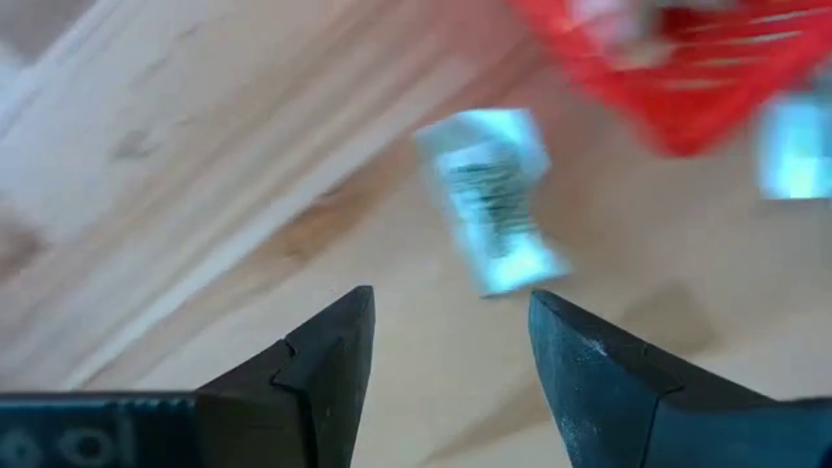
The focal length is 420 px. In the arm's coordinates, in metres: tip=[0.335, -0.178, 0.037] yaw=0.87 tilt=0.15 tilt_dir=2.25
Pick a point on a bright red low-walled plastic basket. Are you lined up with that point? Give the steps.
Bright red low-walled plastic basket: pixel (741, 70)
Going straight down, the gripper lands at: (446, 273)
Gap right in the image ≈ 0.051 m
Gap up in the image ≈ 0.056 m
Image right, in the arm's axes = (cos(yaw), sin(yaw)) = (cos(0.87), sin(0.87)) = (0.645, 0.764)
Image up, in the arm's axes = (-sin(yaw), cos(yaw)) = (-0.764, 0.645)
Move = gap right × image right + gap up × image up = 0.051 × (0.645, 0.764) + 0.056 × (-0.764, 0.645) = (-0.010, 0.075) m
Goal = tip + move = (0.335, -0.178) + (-0.010, 0.075) = (0.325, -0.103) m
Length of the move = √((-0.010)² + 0.075²) = 0.076 m
Lined up (within 0.02 m)? 0.076 ≥ 0.02, so no
